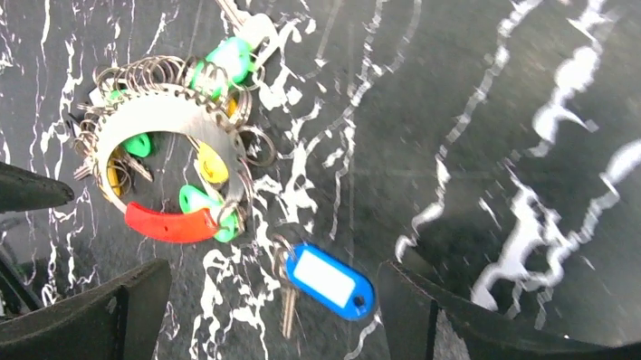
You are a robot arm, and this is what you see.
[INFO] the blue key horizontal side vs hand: Right
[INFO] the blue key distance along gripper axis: 0.8 inches
